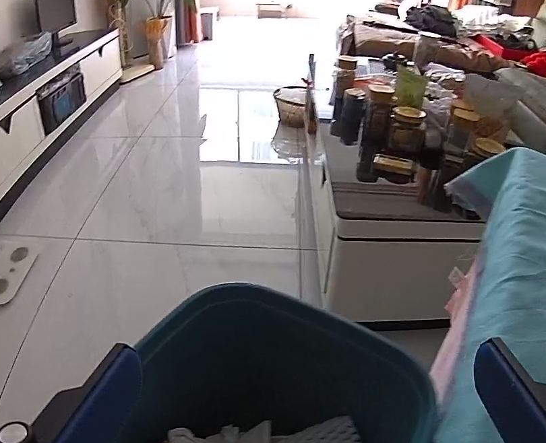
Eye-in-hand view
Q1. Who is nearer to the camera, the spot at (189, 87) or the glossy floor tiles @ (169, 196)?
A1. The glossy floor tiles @ (169, 196).

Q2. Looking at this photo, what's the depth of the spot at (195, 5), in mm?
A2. Approx. 3211 millimeters.

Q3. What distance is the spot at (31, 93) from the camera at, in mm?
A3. Approx. 1605 millimeters.

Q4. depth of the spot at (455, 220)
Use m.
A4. Approx. 0.834 meters.

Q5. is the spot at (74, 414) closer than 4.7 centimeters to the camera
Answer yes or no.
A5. No.

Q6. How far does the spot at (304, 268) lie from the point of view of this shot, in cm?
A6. Approx. 132.0 centimeters.

